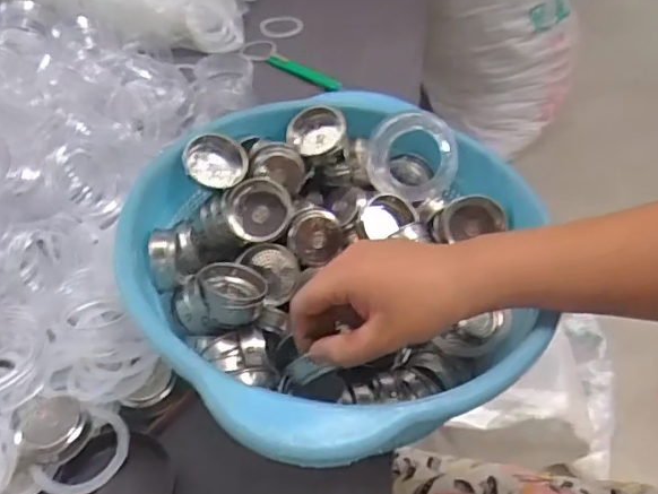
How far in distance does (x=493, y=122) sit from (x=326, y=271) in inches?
58.51

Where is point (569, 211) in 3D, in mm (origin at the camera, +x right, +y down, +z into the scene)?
(670, -100, 1772)

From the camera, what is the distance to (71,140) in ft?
1.728

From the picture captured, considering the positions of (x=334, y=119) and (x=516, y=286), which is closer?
(x=516, y=286)

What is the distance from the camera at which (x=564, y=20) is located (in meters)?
1.635

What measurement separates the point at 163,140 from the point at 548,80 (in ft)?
4.378

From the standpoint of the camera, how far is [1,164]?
52.3cm

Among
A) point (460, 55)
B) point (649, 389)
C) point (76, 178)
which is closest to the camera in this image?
point (76, 178)

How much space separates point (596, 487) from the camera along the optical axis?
0.527 m

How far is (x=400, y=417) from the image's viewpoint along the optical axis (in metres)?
0.326

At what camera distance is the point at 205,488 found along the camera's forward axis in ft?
1.351

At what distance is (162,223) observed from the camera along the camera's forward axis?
18.43 inches

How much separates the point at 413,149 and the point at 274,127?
0.115m

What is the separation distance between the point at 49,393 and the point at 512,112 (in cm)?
152.2

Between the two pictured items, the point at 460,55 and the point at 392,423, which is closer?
the point at 392,423

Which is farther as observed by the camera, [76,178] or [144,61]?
[144,61]

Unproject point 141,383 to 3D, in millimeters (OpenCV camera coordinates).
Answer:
(-130, 94, 445)

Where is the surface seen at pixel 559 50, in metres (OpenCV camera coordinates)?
(0.607, -0.520, 1.652)

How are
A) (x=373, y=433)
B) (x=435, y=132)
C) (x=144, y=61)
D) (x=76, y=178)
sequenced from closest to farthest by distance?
1. (x=373, y=433)
2. (x=435, y=132)
3. (x=76, y=178)
4. (x=144, y=61)

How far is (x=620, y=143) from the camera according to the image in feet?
6.050

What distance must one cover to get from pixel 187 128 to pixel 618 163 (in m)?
1.554

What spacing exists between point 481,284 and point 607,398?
92.0 cm

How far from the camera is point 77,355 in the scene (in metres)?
0.464
